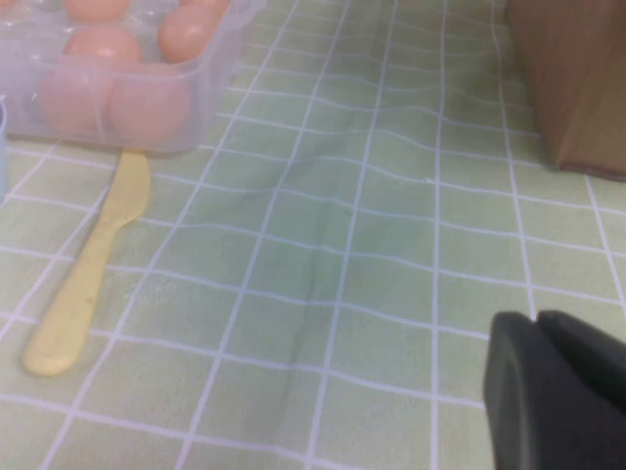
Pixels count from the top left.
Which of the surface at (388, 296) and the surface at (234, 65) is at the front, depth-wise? the surface at (388, 296)
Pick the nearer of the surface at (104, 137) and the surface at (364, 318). the surface at (364, 318)
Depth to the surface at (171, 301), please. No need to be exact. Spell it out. twenty-eight centimetres
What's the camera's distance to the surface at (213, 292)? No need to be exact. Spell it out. twenty-nine centimetres
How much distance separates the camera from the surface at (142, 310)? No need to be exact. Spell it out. twenty-eight centimetres
